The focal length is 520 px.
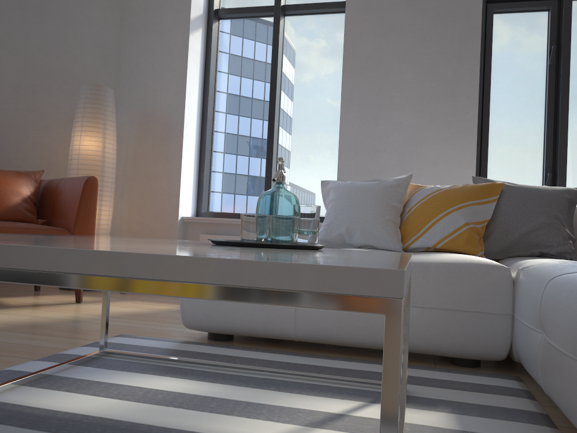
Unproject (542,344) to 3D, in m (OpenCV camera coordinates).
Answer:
(0.73, 0.36, 1.47)

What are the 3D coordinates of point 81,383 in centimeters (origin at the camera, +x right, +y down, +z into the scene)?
(-61, 49, 152)

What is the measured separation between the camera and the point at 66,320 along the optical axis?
2600 millimetres

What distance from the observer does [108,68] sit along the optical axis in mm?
4420

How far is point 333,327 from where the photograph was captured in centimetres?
206

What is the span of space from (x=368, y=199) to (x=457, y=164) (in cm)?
133

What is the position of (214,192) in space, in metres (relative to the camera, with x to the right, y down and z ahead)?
(-0.67, -0.22, 4.69)

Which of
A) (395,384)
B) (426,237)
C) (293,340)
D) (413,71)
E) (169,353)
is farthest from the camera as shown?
(413,71)

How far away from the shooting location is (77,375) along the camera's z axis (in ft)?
5.28

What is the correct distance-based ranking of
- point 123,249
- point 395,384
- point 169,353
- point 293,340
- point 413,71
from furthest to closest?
point 413,71
point 293,340
point 169,353
point 123,249
point 395,384

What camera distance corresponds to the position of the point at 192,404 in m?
1.39

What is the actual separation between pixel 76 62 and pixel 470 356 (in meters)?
3.84

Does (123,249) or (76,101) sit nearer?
(123,249)

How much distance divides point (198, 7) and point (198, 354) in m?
3.43

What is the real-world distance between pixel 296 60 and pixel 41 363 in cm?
351

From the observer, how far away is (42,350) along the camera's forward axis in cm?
195

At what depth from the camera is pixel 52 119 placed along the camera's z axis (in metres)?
4.19

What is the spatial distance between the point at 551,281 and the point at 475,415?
44 cm

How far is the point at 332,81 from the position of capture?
14.7 feet

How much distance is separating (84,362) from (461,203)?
1.85 metres

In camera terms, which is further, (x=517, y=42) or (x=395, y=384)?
(x=517, y=42)

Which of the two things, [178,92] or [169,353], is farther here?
[178,92]

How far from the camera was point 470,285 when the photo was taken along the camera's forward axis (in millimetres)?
1943
